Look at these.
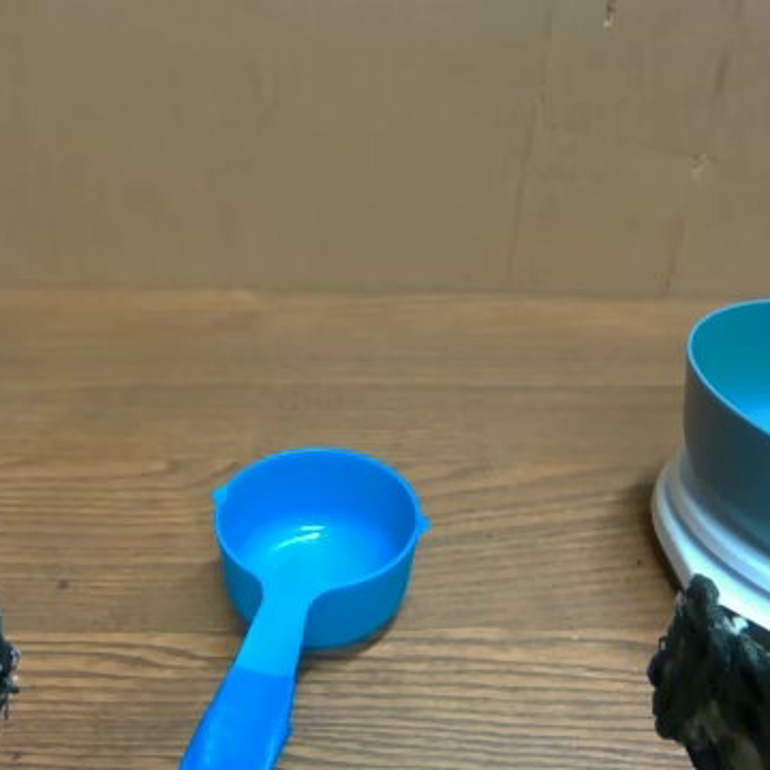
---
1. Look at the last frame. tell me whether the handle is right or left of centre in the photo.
left
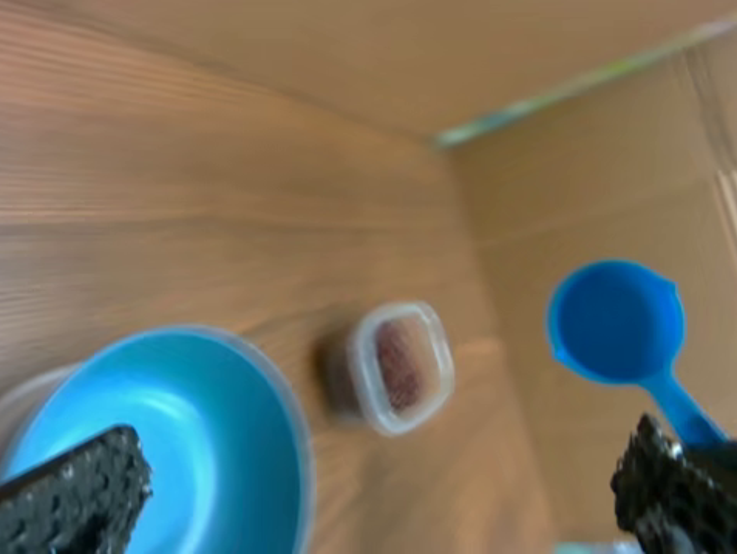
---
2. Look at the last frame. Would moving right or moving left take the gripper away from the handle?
left
